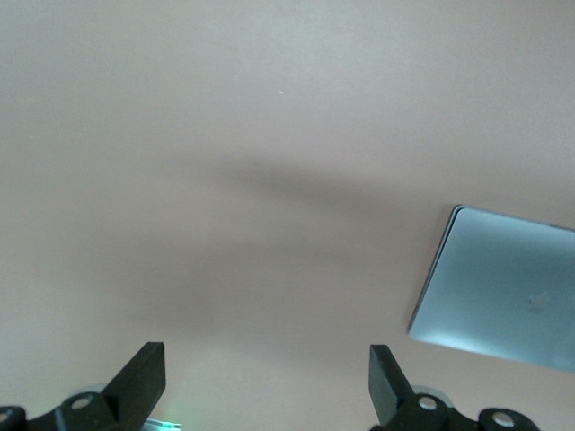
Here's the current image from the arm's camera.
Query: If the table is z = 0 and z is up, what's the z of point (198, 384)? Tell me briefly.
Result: Its height is 0 millimeters.
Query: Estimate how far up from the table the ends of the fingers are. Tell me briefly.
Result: The tips are 307 millimeters up.
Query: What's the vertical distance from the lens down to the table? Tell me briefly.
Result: The camera is at 443 millimeters.
